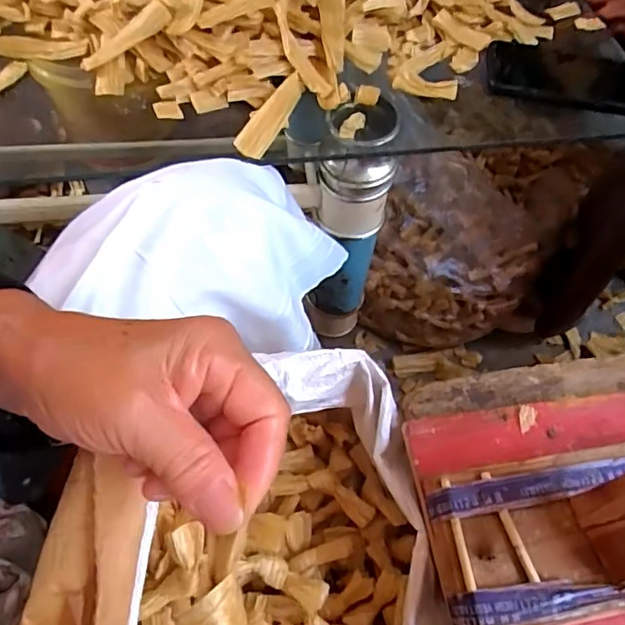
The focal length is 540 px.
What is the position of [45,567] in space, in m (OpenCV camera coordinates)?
(-0.128, 0.122, 0.265)

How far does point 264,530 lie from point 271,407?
0.596 ft

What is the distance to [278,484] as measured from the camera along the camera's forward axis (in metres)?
0.408

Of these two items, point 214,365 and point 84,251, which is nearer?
point 214,365

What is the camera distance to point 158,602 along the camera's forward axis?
34.9 centimetres

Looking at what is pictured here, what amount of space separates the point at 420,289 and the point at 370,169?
0.309 m

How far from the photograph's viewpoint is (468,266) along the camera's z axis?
76.5 cm

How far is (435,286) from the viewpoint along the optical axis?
784mm

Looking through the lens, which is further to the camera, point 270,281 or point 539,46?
point 539,46

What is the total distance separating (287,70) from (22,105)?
28.53 inches

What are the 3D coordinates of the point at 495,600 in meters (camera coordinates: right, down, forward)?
(0.098, 0.153, 0.296)

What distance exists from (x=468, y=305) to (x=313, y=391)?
481mm

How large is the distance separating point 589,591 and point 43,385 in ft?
0.973

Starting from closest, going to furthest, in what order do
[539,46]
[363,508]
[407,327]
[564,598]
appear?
[564,598], [363,508], [539,46], [407,327]

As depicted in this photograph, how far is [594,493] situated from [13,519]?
0.344 metres

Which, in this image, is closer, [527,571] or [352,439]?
[527,571]

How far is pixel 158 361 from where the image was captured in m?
0.208

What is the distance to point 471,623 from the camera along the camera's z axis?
0.968ft

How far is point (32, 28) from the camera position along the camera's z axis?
1.734 ft

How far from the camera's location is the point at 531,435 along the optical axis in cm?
36.7

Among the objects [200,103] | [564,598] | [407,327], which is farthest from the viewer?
[407,327]

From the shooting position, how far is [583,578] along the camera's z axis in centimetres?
30.8

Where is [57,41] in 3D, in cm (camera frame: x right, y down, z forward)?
(-24.7, -26.2, 51.2)
